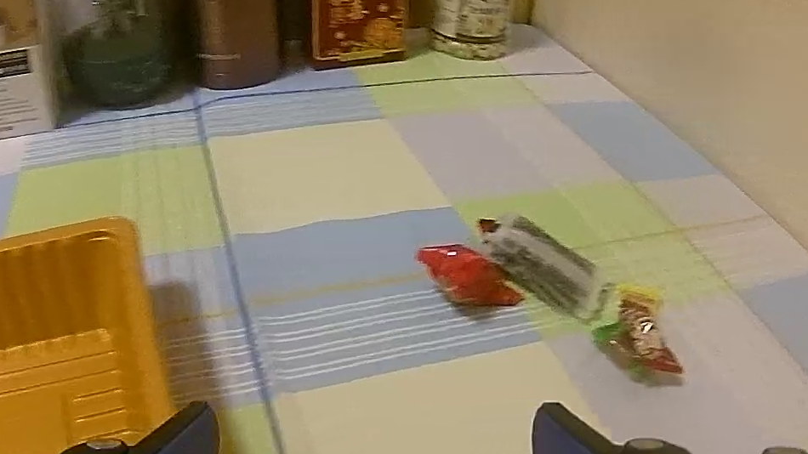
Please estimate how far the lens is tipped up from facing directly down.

52 degrees

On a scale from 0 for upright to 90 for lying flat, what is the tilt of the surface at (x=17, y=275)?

14 degrees

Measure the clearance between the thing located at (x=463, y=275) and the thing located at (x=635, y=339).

5.7 centimeters

